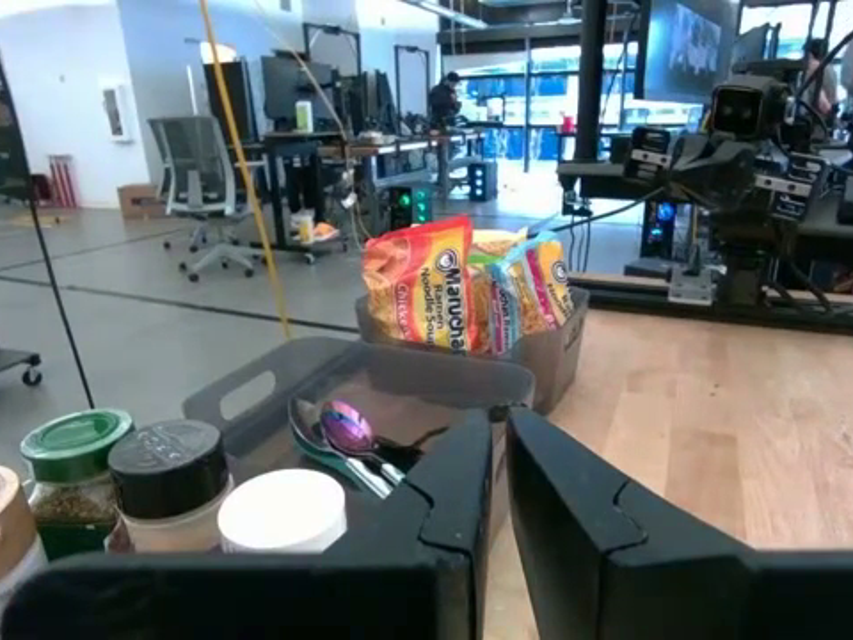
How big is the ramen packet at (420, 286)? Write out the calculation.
True size ≈ 10.0 cm
Endpoints: (415, 226), (425, 343)
Apparent size = √((425 - 415)² + (343 - 226)²) = 117 px
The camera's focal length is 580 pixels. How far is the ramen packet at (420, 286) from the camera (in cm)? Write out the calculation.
Depth = focal length · true size / apparent size = 580 · 10.0 / 117 = 49.6 cm
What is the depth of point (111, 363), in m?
2.633
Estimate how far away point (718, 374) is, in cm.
52.9
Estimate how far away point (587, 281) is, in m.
0.770
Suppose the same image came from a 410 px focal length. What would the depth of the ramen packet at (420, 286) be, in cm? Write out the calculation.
Depth = focal length · true size / apparent size = 410 · 10.0 / 117 = 35.0 cm
